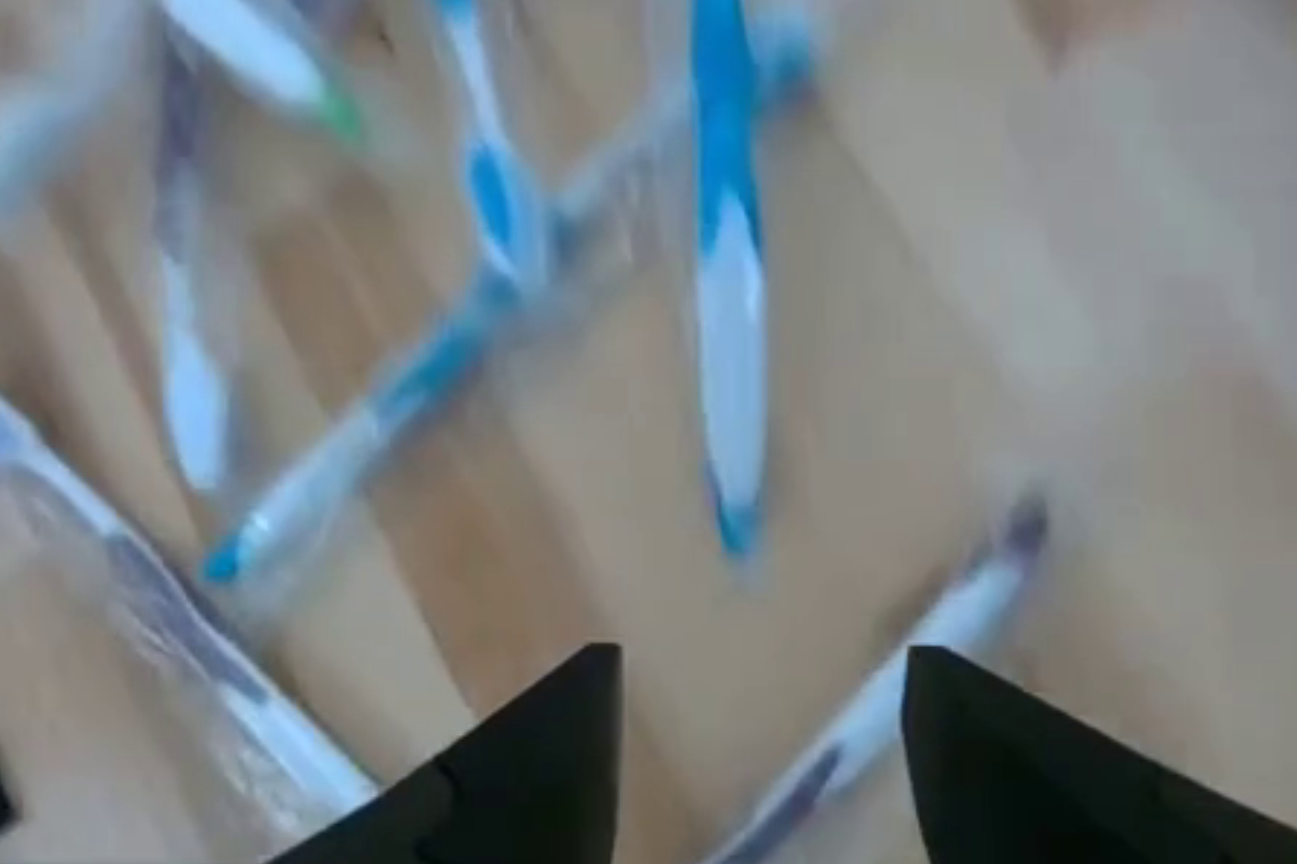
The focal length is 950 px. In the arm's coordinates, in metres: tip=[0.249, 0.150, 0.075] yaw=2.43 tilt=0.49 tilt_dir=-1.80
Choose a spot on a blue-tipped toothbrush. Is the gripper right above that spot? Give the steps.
Blue-tipped toothbrush: at (728, 266)
Spot straight below the gripper: (831, 641)
Offset right in the image ≈ -0.019 m
Offset up in the image ≈ 0.075 m
Image right, in the arm's axes = (cos(yaw), sin(yaw)) = (cos(2.43), sin(2.43)) = (-0.757, 0.653)
Image up, in the arm's axes = (-sin(yaw), cos(yaw)) = (-0.653, -0.757)
Move = offset right × image right + offset up × image up = -0.019 × (-0.757, 0.653) + 0.075 × (-0.653, -0.757) = (-0.035, -0.069) m
Target = tip + move = (0.249, 0.150) + (-0.035, -0.069) = (0.214, 0.081) m
Length of the move = √((-0.035)² + (-0.069)²) = 0.077 m
Lined up (within 0.02 m)? 0.077 ≥ 0.02, so no
